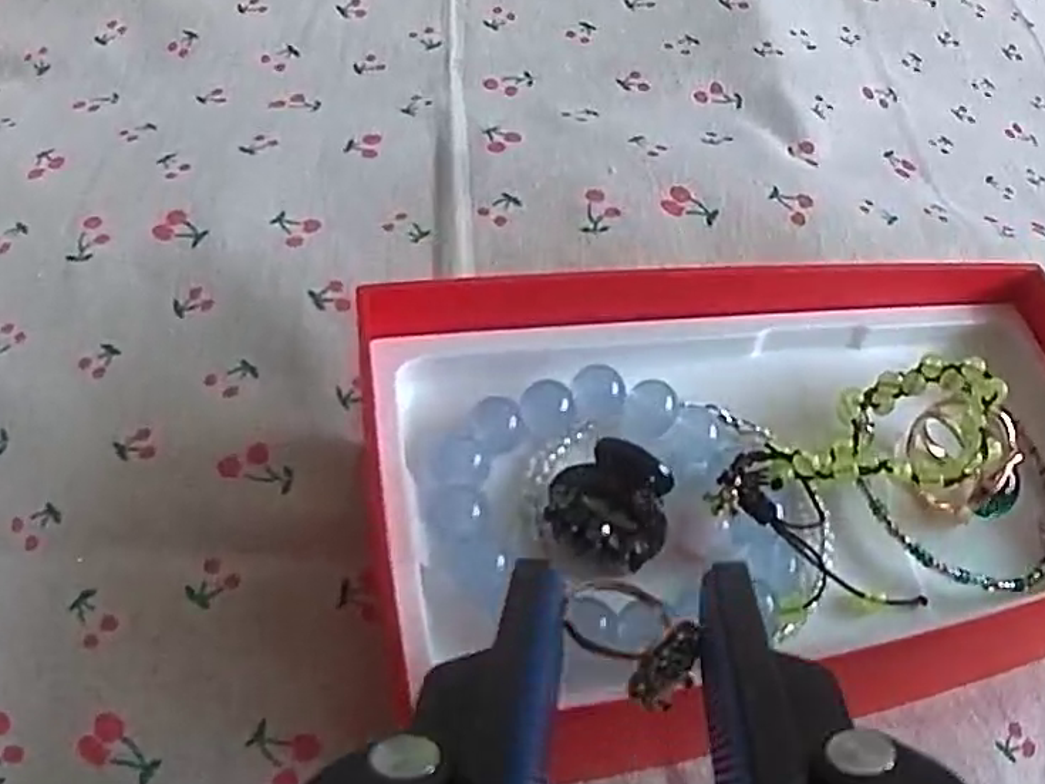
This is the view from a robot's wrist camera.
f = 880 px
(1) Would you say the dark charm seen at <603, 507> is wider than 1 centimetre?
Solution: yes
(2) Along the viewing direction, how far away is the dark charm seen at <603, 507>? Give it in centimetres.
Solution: Roughly 16.1 centimetres.
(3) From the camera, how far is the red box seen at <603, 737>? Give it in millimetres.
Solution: That's 146 millimetres.
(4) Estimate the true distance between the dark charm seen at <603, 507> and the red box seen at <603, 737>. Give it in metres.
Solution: It's about 0.043 metres.
